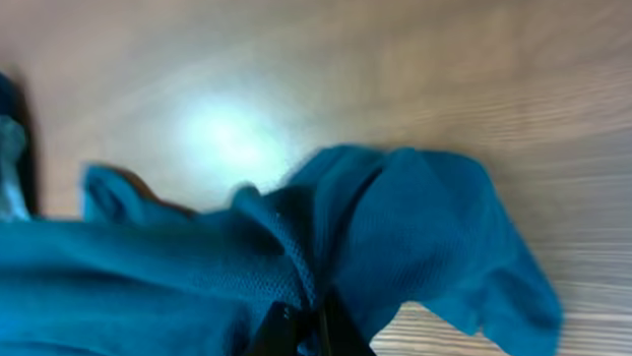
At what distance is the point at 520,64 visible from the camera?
0.743 feet

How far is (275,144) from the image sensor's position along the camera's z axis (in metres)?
0.315

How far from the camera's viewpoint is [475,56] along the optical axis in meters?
0.238

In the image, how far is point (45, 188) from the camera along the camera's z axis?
1.637ft

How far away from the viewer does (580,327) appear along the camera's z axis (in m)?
0.222

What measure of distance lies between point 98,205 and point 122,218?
0.039m

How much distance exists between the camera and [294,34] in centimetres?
29.9

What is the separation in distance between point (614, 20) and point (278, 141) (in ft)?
0.833

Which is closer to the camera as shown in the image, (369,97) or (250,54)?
(369,97)

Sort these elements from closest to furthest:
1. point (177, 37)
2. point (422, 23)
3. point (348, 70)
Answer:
point (422, 23)
point (348, 70)
point (177, 37)

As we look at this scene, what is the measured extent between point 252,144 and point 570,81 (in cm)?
25.8

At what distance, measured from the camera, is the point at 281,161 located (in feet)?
1.029

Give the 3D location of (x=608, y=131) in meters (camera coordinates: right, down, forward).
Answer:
(0.186, -0.029, 0.209)

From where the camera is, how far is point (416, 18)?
25.3cm

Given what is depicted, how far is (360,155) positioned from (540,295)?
157 mm

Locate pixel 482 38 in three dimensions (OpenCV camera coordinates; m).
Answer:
(0.119, -0.100, 0.235)

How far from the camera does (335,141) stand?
28.8 centimetres

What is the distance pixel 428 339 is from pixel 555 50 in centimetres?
23.1

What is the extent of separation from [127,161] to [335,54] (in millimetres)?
297

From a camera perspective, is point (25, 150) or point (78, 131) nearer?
point (78, 131)

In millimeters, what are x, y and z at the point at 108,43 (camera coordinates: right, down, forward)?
(-263, -171, 412)

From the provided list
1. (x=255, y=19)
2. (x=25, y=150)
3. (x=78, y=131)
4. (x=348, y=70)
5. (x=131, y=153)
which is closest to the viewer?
(x=348, y=70)

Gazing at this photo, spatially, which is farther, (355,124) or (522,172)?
(355,124)
